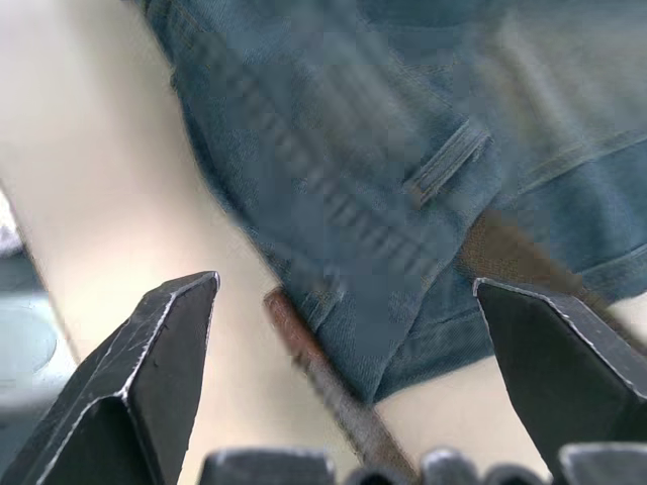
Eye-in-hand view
distance from camera to the point at (477, 195) (cm): 19.0
the point at (444, 266) depth (cm): 18.1
direct distance the point at (135, 448)–the point at (34, 64) (cm): 22.4
the point at (437, 46) compared to the point at (368, 357), nearer: point at (368, 357)
measured depth of the point at (34, 64) (cm): 20.4
